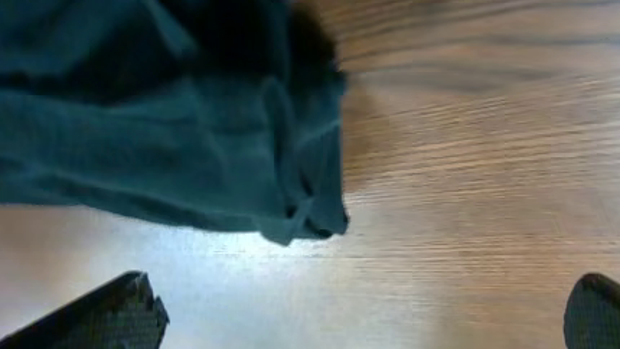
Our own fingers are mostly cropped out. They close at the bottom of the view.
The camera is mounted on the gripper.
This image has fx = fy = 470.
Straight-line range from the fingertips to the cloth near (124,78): 148 millimeters.
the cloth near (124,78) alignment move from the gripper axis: 95 millimeters to the left, 27 millimeters up.
